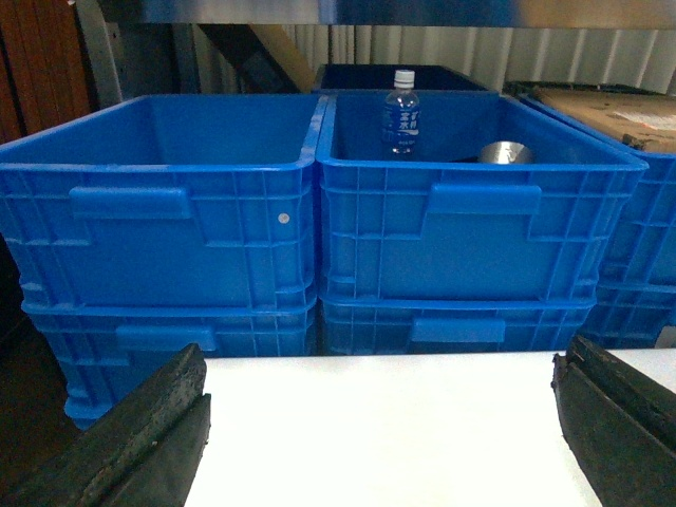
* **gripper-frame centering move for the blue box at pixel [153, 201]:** Left 17.4 centimetres, down 7.2 centimetres
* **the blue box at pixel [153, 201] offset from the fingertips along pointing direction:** 27.3 centimetres
